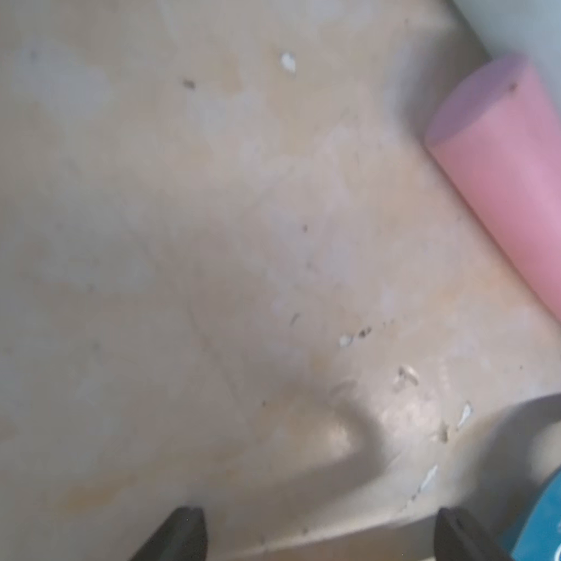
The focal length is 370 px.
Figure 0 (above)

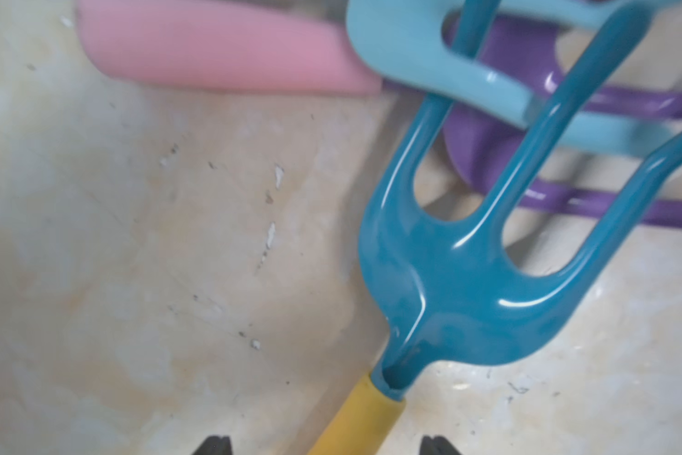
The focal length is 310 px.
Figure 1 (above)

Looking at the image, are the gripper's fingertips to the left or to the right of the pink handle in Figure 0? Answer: Left
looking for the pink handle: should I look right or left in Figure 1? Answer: Left
